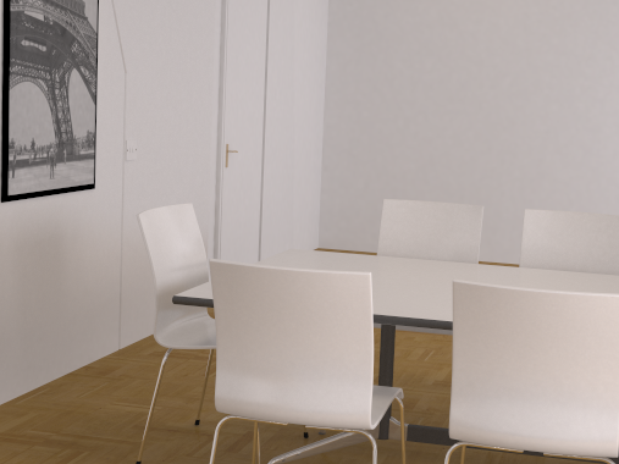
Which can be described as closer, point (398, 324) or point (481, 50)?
point (398, 324)

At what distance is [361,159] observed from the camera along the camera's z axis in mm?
9576

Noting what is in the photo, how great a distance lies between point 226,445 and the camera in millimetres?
4369

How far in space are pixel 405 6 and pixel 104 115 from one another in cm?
444

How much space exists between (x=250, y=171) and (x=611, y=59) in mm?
3229

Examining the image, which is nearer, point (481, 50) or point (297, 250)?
point (297, 250)

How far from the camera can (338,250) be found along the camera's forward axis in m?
9.66

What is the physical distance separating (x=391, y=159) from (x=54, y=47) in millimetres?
4897

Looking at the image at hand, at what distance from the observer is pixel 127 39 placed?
566cm

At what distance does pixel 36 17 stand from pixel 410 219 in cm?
187

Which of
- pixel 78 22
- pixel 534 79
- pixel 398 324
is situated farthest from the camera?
pixel 534 79

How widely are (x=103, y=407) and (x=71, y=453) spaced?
61 cm

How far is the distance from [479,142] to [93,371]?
480 cm

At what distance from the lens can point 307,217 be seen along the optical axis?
940 cm

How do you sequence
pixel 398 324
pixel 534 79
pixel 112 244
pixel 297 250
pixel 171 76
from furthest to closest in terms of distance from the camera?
pixel 534 79 → pixel 171 76 → pixel 112 244 → pixel 297 250 → pixel 398 324

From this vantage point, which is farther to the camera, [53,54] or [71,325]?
[71,325]

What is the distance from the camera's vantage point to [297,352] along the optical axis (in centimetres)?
312

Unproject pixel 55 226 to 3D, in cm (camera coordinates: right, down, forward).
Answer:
(-116, -3, 515)

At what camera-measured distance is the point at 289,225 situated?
8.97 m

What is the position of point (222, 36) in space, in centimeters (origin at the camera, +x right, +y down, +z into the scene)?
(-57, -130, 725)

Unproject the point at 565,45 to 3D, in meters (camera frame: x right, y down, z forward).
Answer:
(2.16, -1.57, 8.93)

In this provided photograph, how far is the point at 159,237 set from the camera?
13.7 feet

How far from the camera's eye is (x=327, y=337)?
308cm
